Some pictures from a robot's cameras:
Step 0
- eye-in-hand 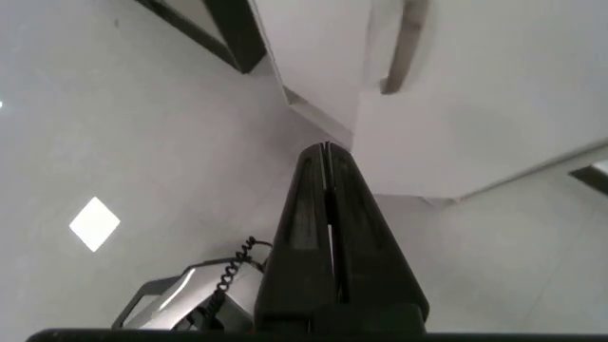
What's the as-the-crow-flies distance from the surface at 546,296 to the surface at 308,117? About 79.0 centimetres, straight-line.
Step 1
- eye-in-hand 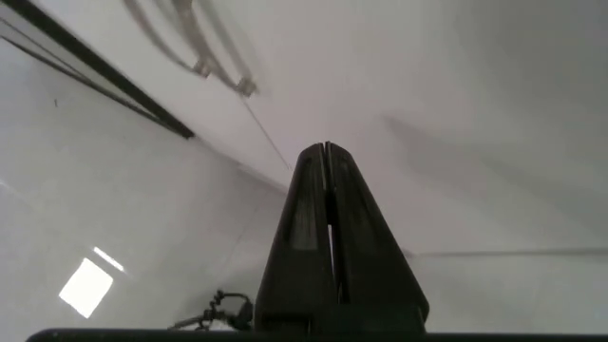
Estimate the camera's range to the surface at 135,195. 98.7 centimetres, roughly.
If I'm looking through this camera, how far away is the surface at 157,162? Estimated at 100.2 centimetres.
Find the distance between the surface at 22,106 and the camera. It's roughly 116.3 centimetres from the lens.
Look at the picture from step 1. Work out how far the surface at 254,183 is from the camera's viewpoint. It's about 92.9 centimetres away.
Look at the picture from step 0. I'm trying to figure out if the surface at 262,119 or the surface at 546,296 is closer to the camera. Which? The surface at 546,296 is the nearer one.
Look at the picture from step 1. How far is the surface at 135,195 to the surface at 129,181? Straight line: 5.9 centimetres.
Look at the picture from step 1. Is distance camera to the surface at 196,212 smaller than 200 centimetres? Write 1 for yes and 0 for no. 1
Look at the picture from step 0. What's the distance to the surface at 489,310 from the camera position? About 76.7 centimetres.
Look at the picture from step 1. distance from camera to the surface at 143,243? The depth is 95.0 centimetres.
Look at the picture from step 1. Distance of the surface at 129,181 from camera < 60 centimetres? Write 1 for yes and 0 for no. 0
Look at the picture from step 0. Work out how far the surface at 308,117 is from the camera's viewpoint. The depth is 99.0 centimetres.
